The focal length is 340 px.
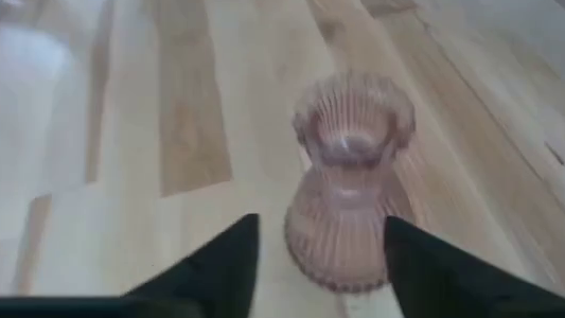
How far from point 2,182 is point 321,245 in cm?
22.4

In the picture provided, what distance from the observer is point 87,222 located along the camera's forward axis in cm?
21.1

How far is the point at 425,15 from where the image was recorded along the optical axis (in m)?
0.27

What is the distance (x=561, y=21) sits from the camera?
0.24 meters

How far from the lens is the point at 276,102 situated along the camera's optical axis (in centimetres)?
24.2

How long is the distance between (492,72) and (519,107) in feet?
0.11

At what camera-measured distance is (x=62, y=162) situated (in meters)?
0.24

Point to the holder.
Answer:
[348, 191]

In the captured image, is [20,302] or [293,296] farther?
[293,296]

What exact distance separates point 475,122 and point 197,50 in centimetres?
21.4

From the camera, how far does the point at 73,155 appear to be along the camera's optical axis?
0.24m

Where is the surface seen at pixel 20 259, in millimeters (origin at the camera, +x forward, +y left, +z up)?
(204, 154, -59)

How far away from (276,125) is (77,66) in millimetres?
196

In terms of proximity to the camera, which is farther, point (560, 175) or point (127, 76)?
point (127, 76)

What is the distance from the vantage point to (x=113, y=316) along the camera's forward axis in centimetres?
3.4

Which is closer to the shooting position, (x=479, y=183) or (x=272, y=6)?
(x=479, y=183)

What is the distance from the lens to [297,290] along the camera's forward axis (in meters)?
0.17

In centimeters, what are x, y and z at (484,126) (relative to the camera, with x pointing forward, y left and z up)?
(20.3, -12.1, 1.9)
